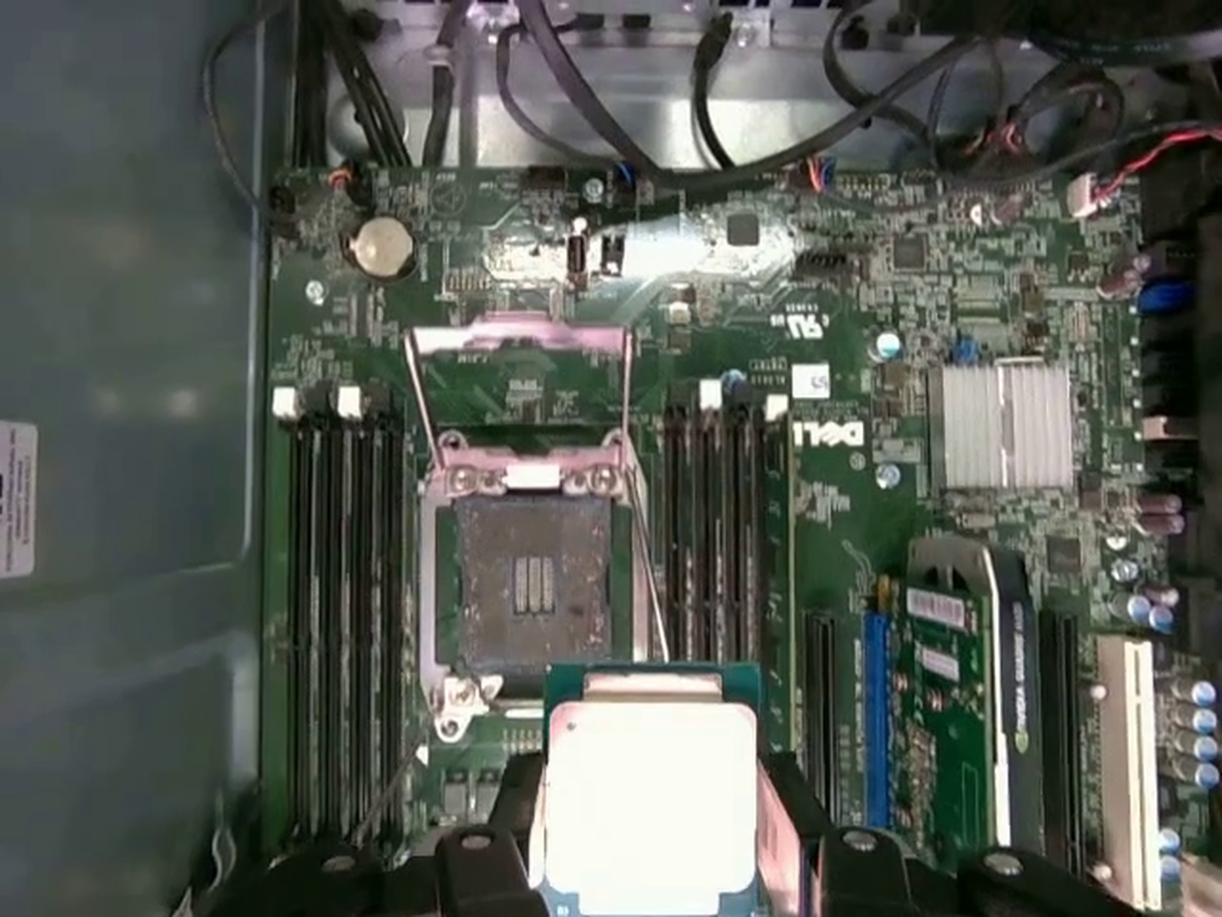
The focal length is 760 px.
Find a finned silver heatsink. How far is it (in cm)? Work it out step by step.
Location: (1003, 415)
Edge pixels: (934, 426), (1072, 426)
Span in the image = 1072 − 934 = 138 px
Physical span ≈ 4.6 cm
Depth = focal length × physical span ÷ span in the image = 760 × 4.6 ÷ 138 = 25.3 cm
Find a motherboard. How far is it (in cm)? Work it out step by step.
Location: (842, 440)
Edge pixels: (267, 485), (1164, 548)
Span in the image = √((1164 − 267)² + (548 − 485)²) = 899 px
Physical span ≈ 30.9 cm
Depth = focal length × physical span ÷ span in the image = 760 × 30.9 ÷ 899 = 26.1 cm
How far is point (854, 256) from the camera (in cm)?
26.4
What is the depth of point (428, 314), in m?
0.259
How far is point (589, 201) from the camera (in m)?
0.262
